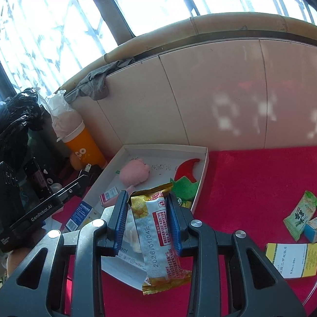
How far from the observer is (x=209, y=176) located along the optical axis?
316mm

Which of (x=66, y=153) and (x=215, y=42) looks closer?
(x=215, y=42)

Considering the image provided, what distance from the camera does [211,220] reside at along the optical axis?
24.4cm

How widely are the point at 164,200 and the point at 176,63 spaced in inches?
10.04

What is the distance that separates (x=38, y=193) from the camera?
37.7 cm

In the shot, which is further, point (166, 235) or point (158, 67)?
point (158, 67)

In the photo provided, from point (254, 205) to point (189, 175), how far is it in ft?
0.483

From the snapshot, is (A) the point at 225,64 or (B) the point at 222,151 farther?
(B) the point at 222,151

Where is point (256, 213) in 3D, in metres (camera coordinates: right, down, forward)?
(0.178, 0.097, 0.215)

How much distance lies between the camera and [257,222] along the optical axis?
0.664 feet

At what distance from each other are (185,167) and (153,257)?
25.3cm

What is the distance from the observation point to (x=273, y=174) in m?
0.249

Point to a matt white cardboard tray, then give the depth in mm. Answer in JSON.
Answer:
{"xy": [204, 168], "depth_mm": 290}

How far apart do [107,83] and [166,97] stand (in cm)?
14.3

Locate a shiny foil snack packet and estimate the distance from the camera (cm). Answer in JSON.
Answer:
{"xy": [159, 234], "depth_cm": 8.8}

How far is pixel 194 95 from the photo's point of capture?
0.281 m

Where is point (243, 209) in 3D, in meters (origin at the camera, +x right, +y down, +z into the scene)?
(0.157, 0.092, 0.233)

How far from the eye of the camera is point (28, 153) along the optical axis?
1.348 ft

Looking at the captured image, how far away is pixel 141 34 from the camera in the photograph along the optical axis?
24.2cm

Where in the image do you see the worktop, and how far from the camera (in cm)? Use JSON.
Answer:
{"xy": [257, 180], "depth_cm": 25.9}
